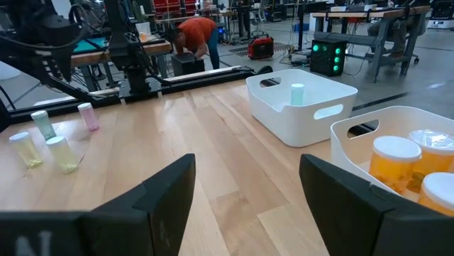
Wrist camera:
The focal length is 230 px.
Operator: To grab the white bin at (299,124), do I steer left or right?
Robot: right
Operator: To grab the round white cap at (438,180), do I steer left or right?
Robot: right
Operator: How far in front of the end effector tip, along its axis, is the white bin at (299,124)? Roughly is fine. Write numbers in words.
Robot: twenty-five centimetres
